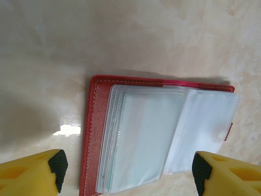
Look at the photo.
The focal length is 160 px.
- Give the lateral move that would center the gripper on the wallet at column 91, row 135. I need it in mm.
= left by 26
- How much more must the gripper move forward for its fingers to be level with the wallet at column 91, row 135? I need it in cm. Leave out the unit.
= 2.0
